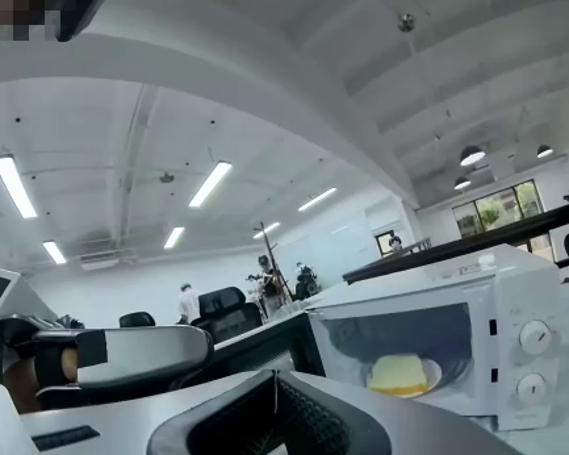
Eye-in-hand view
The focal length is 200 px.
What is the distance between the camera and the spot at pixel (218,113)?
2.58 m.
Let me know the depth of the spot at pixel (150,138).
2.42 m.
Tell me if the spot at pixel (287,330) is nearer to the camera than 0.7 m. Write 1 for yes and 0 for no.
1
